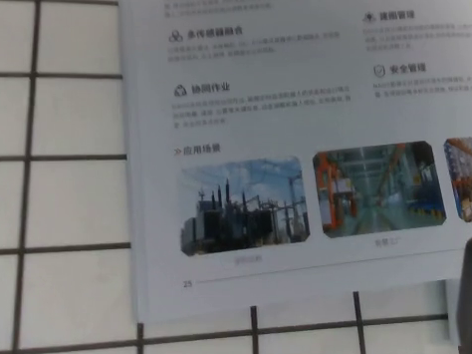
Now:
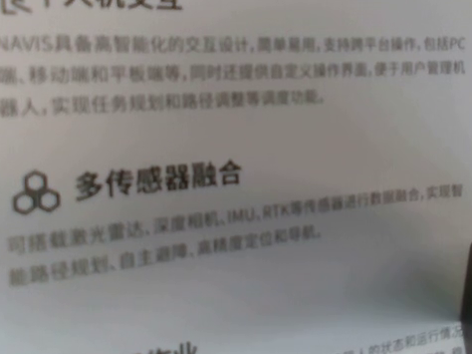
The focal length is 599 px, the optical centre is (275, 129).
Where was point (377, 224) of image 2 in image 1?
[313, 61]
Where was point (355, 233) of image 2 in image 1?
[304, 65]
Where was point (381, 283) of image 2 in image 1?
[318, 85]
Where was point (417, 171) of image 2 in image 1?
[329, 40]
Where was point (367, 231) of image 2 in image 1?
[309, 64]
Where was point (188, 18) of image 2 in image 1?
out of view
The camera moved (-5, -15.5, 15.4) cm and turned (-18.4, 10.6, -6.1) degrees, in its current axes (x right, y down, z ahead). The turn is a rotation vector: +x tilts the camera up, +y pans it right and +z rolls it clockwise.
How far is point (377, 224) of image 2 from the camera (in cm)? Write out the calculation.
In image 1: (313, 61)
Lens distortion: small
Corrected for the turn = (313, 61) rotated by (18.4, -10.6, 6.1) degrees = (218, -151)
Parallax in y = -151 - 224 = -375 px
Pixels from centre = -151 - 129 = -280 px
Depth = (focal length · move down - pixels from centre · move ahead) / parallax = (599 · (-15.5) - (-280) · 15.4) / (-375) = (-9284.5 - (-4312)) / (-375) = -4972.5 / (-375) = 13.3 cm
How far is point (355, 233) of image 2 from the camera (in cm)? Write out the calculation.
In image 1: (304, 65)
Lens distortion: small
Corrected for the turn = (304, 65) rotated by (18.4, -10.6, 6.1) degrees = (208, -148)
Parallax in y = -148 - 233 = -381 px
Pixels from centre = -148 - 129 = -277 px
Depth = (focal length · move down - pixels from centre · move ahead) / parallax = (599 · (-15.5) - (-277) · 15.4) / (-381) = (-9284.5 - (-4265.8)) / (-381) = -5018.7 / (-381) = 13.2 cm
